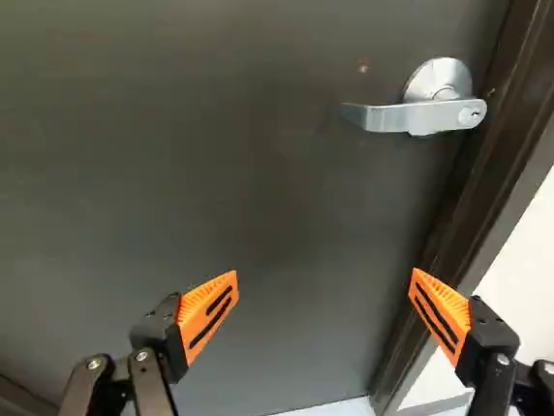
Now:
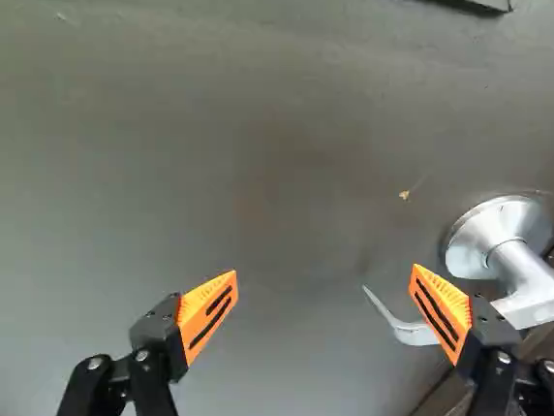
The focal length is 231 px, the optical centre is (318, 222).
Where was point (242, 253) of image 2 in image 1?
[256, 141]
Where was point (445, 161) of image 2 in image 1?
[386, 34]
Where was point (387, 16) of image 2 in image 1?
out of view
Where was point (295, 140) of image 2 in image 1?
[281, 32]
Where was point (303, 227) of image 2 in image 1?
[297, 108]
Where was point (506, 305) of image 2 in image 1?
[438, 118]
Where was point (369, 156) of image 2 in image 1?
[334, 38]
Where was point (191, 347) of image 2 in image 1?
on the gripper
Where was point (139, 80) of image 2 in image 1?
[167, 1]
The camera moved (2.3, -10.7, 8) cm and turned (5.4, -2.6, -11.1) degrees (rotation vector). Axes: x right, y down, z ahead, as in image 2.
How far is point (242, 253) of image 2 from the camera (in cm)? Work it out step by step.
In image 1: (256, 141)
Lens distortion: small
Corrected for the turn = (256, 141) rotated by (-5.4, 2.6, 11.1) degrees = (283, 156)
Shift in y = 156 - 253 = -97 px
Pixels from centre = 156 - 222 = -66 px
Depth = (focal length * move down - pixels from centre * move ahead) / shift = (231 * (-10.7) - (-66) * 8) / (-97) = (-2471.7 - (-528)) / (-97) = -1943.7 / (-97) = 20.0 cm
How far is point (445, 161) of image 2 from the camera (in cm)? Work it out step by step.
In image 1: (386, 34)
Lens distortion: small
Corrected for the turn = (386, 34) rotated by (-5.4, 2.6, 11.1) degrees = (424, 81)
Shift in y = 81 - 161 = -80 px
Pixels from centre = 81 - 222 = -141 px
Depth = (focal length * move down - pixels from centre * move ahead) / shift = (231 * (-10.7) - (-141) * 8) / (-80) = (-2471.7 - (-1128)) / (-80) = -1343.7 / (-80) = 16.8 cm
